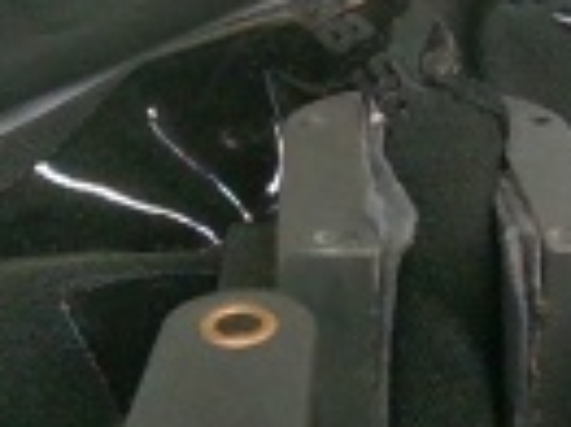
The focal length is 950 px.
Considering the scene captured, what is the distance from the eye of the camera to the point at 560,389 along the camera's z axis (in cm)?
7.7

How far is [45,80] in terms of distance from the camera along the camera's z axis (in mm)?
163

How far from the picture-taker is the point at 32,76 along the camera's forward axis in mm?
163

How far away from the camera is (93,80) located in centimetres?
16.6
